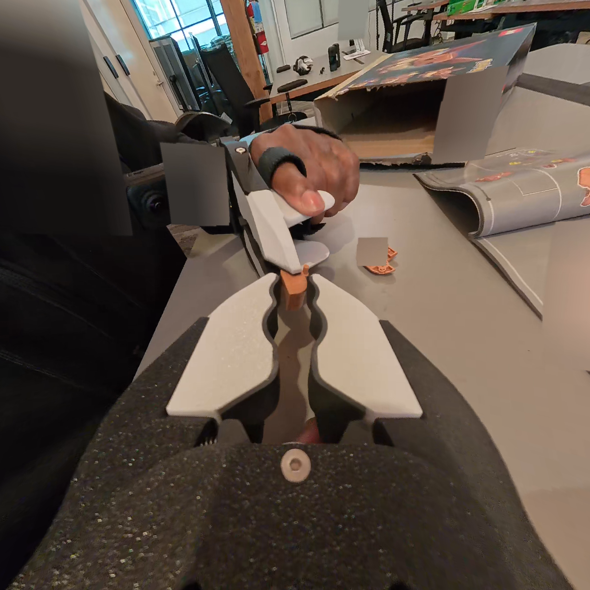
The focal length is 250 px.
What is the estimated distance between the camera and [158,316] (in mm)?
268

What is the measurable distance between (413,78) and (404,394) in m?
0.467

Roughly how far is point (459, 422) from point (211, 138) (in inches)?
22.95

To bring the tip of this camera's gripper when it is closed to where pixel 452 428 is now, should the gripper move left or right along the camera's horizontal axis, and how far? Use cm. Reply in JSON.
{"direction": "right", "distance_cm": 3.9}

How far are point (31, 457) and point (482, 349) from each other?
0.956 ft

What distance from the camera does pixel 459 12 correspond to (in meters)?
2.425

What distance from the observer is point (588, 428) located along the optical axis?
0.127 meters

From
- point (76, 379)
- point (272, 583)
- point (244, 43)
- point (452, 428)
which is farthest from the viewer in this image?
point (244, 43)

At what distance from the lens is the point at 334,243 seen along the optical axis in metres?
0.278

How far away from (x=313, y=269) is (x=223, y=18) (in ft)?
19.494

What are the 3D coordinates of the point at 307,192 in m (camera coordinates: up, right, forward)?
(0.062, 0.007, 0.149)

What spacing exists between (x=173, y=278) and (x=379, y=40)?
5401 mm

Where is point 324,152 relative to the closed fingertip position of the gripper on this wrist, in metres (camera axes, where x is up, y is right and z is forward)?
(0.105, 0.024, 0.054)

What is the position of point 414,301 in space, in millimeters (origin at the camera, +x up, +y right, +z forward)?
(-5, 98, 202)

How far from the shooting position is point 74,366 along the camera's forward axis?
7.09 inches

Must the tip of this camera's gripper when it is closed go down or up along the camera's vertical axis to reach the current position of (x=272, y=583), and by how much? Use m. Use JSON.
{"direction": "down", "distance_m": 0.052}

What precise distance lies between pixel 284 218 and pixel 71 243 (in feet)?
0.589

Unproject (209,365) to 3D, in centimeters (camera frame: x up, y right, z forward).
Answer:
(-2.1, -2.6, 7.5)

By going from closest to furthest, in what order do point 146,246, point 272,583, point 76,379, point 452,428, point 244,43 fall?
point 272,583 → point 452,428 → point 76,379 → point 146,246 → point 244,43

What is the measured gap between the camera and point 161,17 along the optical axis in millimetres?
3821

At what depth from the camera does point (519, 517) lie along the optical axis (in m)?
0.047

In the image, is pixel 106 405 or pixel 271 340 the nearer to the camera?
pixel 271 340

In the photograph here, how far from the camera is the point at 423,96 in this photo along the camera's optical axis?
521mm

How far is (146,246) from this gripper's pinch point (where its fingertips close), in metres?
0.216

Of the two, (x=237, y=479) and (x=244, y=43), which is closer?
(x=237, y=479)

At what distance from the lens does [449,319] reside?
185 mm

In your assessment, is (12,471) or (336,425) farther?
(12,471)
